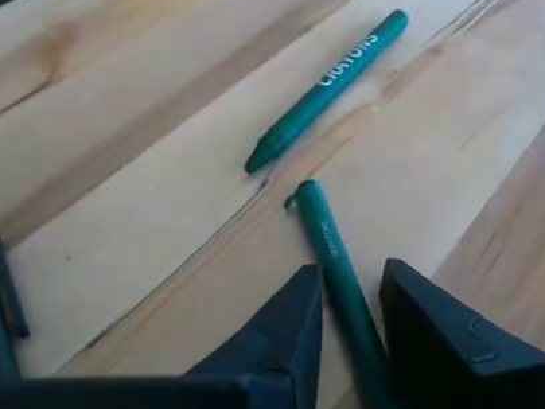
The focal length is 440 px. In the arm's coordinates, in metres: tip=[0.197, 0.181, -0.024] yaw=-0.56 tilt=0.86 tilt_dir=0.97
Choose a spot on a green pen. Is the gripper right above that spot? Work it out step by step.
Green pen: pixel (339, 287)
Where the gripper would land: (350, 280)
Error right in the image ≈ -0.004 m
Error up in the image ≈ -0.005 m
Image right, in the arm's axes = (cos(yaw), sin(yaw)) = (cos(-0.56), sin(-0.56)) = (0.847, -0.531)
Image up, in the arm's axes = (-sin(yaw), cos(yaw)) = (0.531, 0.847)
Move = error right × image right + error up × image up = -0.004 × (0.847, -0.531) + (-0.005) × (0.531, 0.847) = (-0.006, -0.002) m
New position = tip + move = (0.197, 0.181) + (-0.006, -0.002) = (0.191, 0.179) m
Distance to move = √((-0.006)² + (-0.002)²) = 0.006 m
Lined up (within 0.02 m)? 0.006 < 0.02, so yes
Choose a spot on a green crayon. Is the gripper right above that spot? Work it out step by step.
Green crayon: pixel (327, 88)
Where the gripper would land: (350, 280)
Error right in the image ≈ -0.006 m
Error up in the image ≈ 0.051 m
Image right, in the arm's axes = (cos(yaw), sin(yaw)) = (cos(-0.56), sin(-0.56)) = (0.847, -0.531)
Image up, in the arm's axes = (-sin(yaw), cos(yaw)) = (0.531, 0.847)
Move = error right × image right + error up × image up = -0.006 × (0.847, -0.531) + 0.051 × (0.531, 0.847) = (0.022, 0.046) m
New position = tip + move = (0.197, 0.181) + (0.022, 0.046) = (0.219, 0.227) m
Distance to move = √(0.022² + 0.046²) = 0.051 m
Lined up (within 0.02 m)? 0.051 ≥ 0.02, so no
